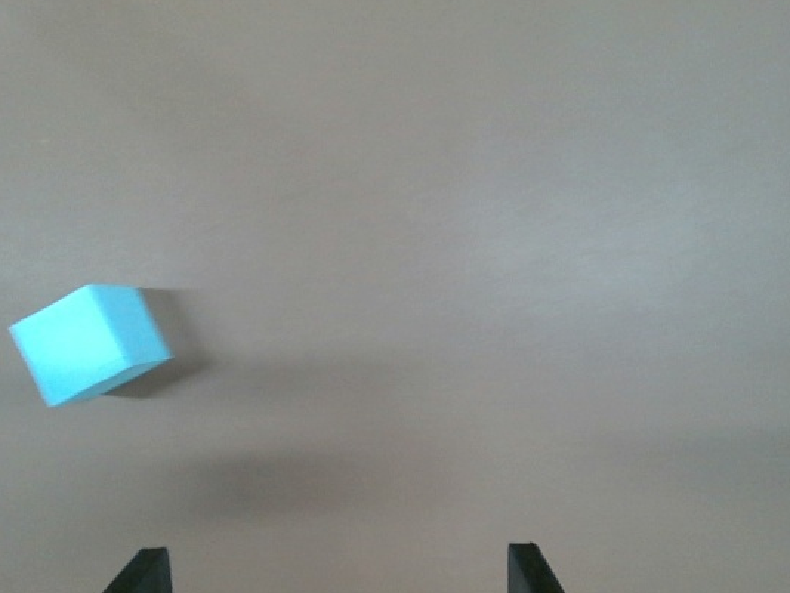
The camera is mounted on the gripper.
Prompt: Compute the depth of the blue block at (95, 340) in camera coordinates. Measure in millimetres.
Response: 359 millimeters

Prompt: Looking at the gripper, is the blue block at (95, 340) off to its left or its right?
Response: left

Prompt: What vertical offset, in the gripper frame, lies between the blue block at (95, 340) and the gripper's approach axis (millimetres)?
Response: 39 millimeters up

